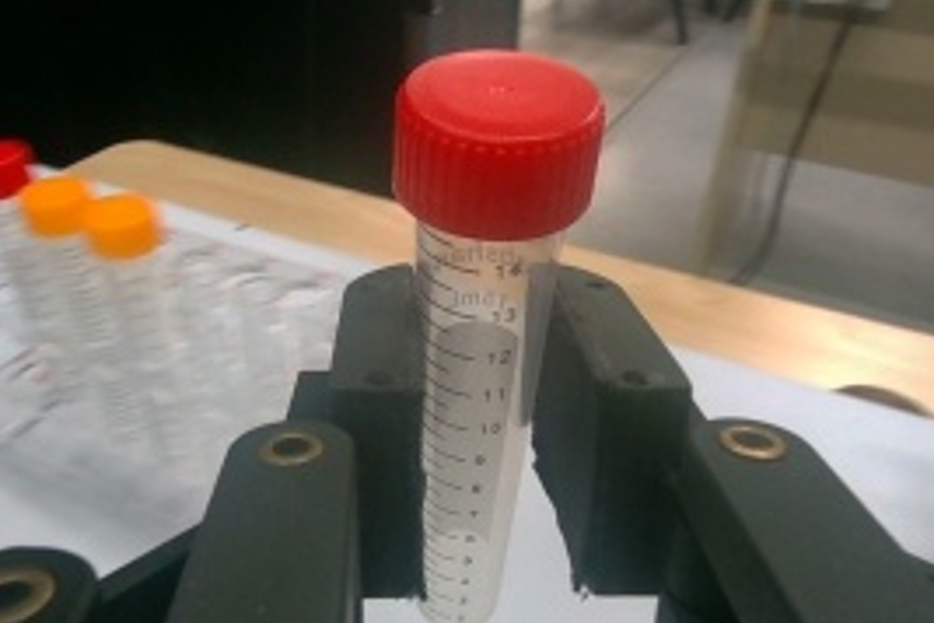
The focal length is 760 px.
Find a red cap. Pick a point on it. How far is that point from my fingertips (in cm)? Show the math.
Where the fingertips would meet: pixel (482, 384), depth ≈ 11.2 cm
Red cap: pixel (498, 138), depth ≈ 6.5 cm
Ahead = object depth − fingertip depth = 6.5 − 11.2 = -4.7 cm
Right of the fingertips ≈ -0.2 cm
Down from the fingertips ≈ -2.4 cm
Straight-line distance = √(ahead² + right² + down²) = √((-4.7)² + (-0.2)² + (-2.4)²) = 5.3 cm
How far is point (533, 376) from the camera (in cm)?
9.0
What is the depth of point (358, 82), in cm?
142.2
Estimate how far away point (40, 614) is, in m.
0.056
